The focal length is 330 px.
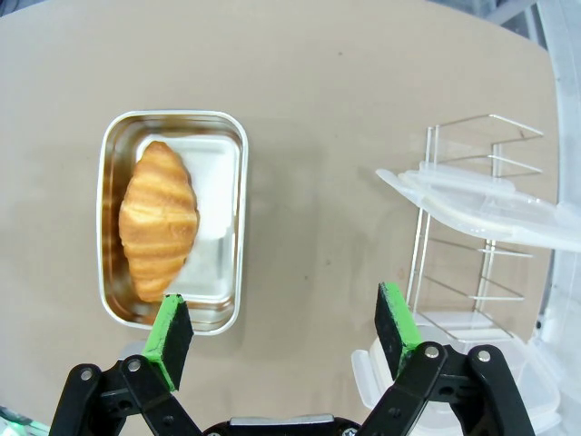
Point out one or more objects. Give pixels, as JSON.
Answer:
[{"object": "wire rack", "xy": [487, 261]}]

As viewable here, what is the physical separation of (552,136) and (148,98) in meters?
0.50

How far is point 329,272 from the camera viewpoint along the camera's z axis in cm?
32.1

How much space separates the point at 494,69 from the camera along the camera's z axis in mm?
328

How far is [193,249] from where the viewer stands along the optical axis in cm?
30.9

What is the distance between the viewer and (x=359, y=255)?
0.32 meters

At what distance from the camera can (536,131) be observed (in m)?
0.34

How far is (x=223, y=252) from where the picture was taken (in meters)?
0.31

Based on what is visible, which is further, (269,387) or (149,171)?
(269,387)

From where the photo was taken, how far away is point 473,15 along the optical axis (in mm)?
320

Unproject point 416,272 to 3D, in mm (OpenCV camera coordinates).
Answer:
(128, 51, 330)

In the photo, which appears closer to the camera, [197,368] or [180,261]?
[180,261]

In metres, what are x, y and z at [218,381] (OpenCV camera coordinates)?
(-0.080, 0.167, 0.315)

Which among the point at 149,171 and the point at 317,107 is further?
the point at 317,107

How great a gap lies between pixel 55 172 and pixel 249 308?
0.856ft

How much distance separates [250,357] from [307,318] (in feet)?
0.24

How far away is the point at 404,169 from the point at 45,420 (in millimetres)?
574

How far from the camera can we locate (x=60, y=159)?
294 millimetres
